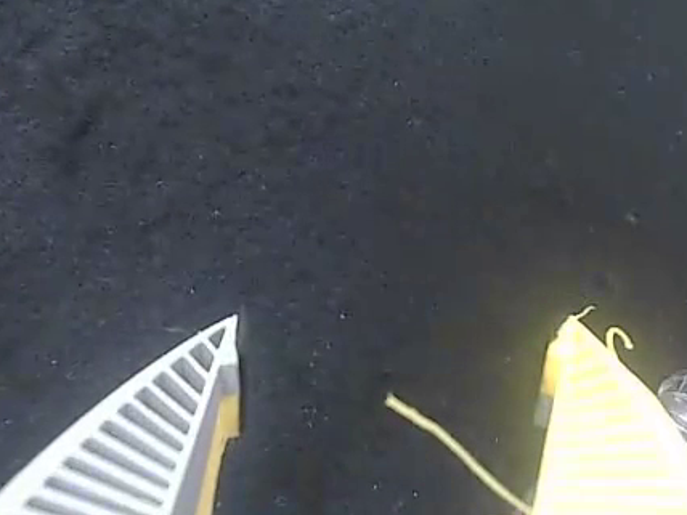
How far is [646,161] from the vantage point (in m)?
0.268

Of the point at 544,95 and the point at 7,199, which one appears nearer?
the point at 7,199

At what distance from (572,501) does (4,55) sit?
7.14 inches

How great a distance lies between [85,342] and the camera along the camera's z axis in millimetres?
171

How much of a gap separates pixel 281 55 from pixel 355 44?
0.029 metres

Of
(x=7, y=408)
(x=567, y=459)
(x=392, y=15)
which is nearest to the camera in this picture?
(x=567, y=459)

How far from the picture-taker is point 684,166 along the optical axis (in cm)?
27.4

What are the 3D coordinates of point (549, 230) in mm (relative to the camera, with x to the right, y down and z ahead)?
(67, -9, 237)

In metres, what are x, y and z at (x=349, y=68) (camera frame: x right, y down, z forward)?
(0.002, -0.063, 0.239)

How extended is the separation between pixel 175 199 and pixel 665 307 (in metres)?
0.158

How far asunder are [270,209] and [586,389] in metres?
0.111

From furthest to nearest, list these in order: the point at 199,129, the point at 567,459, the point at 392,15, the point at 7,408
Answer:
the point at 392,15, the point at 199,129, the point at 7,408, the point at 567,459

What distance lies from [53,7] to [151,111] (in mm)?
44

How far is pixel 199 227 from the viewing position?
19.4 cm

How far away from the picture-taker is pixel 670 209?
0.261 meters

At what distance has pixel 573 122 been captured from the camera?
10.42 inches

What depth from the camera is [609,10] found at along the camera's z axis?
0.303 meters

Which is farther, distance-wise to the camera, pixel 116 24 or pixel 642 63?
pixel 642 63

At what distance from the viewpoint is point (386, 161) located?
22.7 cm

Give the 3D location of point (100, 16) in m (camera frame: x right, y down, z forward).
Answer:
(-0.072, -0.071, 0.214)

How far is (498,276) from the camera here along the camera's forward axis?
0.727 ft

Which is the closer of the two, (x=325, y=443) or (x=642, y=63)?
(x=325, y=443)

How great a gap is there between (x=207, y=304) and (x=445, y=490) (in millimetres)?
76
